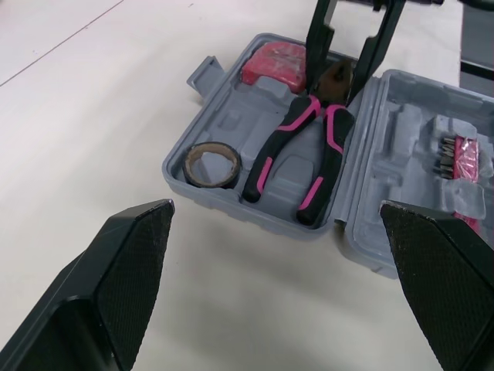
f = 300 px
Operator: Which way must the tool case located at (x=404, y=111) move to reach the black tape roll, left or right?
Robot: Left
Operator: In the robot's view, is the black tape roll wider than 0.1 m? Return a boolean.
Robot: False
